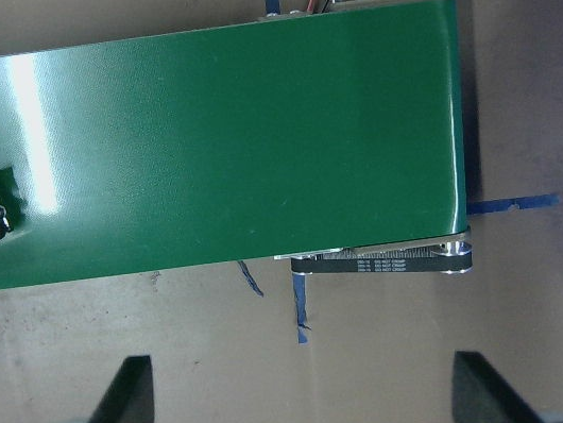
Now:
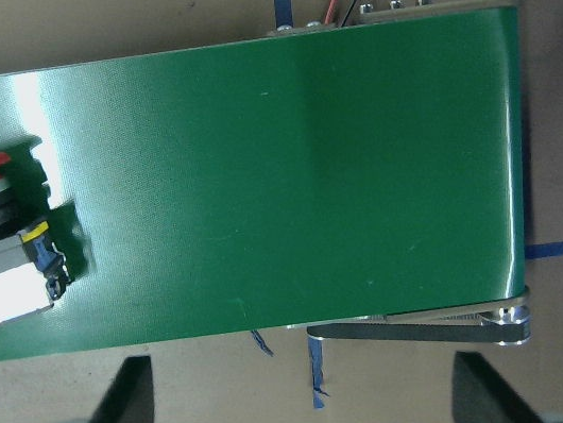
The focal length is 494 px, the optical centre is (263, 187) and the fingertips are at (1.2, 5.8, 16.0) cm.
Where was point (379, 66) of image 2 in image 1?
[346, 45]
